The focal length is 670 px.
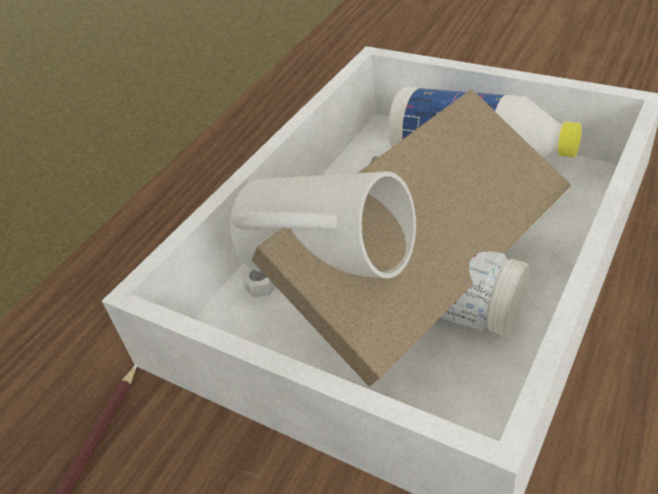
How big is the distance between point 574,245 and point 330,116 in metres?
0.262

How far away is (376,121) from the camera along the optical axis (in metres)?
0.738

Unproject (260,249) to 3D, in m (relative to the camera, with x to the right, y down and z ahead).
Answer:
(-0.044, 0.002, 0.436)

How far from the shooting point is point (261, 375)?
0.424 meters

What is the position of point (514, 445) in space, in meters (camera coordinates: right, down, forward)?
(0.100, 0.107, 0.357)

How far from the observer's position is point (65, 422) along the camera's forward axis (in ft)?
1.627

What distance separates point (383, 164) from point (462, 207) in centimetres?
6.8

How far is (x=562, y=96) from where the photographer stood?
619 mm

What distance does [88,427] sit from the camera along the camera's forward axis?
0.490 meters

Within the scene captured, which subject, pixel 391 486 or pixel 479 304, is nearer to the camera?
pixel 391 486

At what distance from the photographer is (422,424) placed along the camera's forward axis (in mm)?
373

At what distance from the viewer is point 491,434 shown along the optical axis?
44.3 cm

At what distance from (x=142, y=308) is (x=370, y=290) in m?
0.159

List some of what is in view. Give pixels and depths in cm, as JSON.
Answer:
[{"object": "box", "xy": [456, 222], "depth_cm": 49.1}, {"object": "nut", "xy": [256, 285], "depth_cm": 55.3}, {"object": "mug", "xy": [333, 222], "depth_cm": 41.9}]

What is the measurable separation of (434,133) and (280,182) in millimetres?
134

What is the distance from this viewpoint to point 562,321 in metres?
0.414

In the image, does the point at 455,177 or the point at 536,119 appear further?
the point at 536,119

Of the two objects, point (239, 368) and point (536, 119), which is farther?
point (536, 119)
